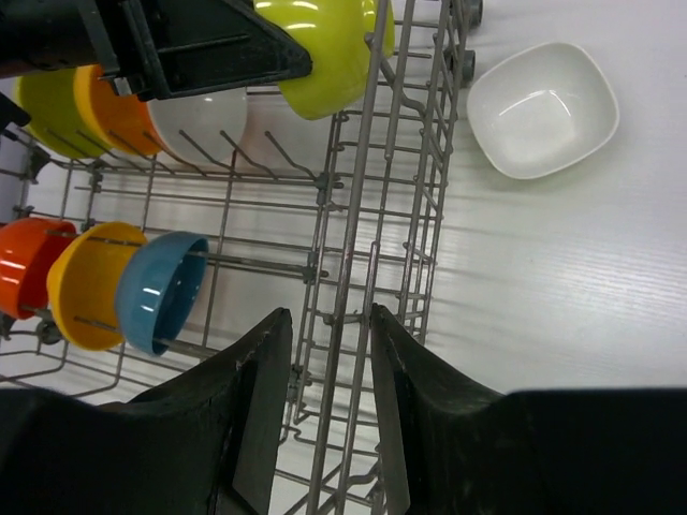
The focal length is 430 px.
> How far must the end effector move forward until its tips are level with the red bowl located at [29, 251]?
18.7 cm.
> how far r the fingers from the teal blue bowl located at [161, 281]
22.9 cm.
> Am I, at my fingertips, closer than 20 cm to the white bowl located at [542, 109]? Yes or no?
No.
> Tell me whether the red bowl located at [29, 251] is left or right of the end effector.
Left.
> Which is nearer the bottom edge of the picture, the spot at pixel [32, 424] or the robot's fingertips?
The spot at pixel [32, 424].
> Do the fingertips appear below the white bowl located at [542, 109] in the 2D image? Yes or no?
Yes.
